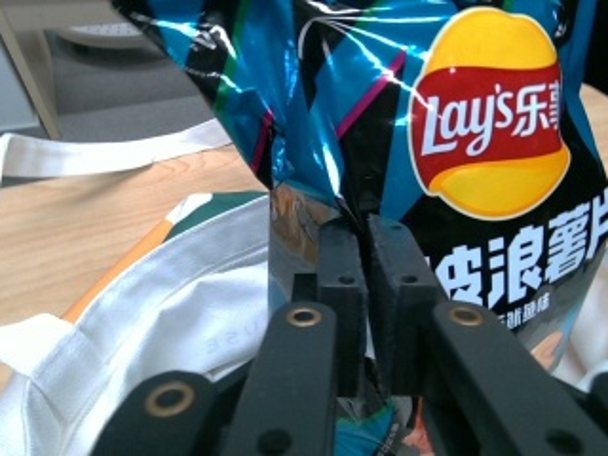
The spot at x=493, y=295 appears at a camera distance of 0.133 m.
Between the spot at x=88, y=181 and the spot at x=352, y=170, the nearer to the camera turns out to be the spot at x=352, y=170.
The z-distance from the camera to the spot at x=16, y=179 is 0.329 m.
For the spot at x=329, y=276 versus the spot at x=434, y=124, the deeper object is the spot at x=434, y=124.
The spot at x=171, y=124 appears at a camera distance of 1.334 m.
